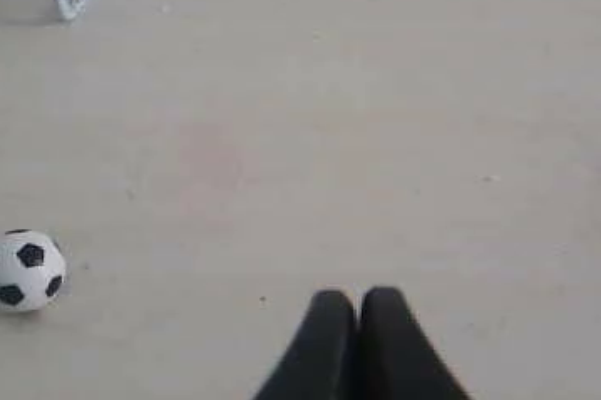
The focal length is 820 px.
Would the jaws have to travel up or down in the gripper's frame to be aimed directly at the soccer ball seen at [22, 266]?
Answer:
Down.
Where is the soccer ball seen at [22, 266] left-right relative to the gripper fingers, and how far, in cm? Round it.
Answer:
14 centimetres to the left.
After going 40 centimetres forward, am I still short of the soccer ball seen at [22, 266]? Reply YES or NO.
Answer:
NO.
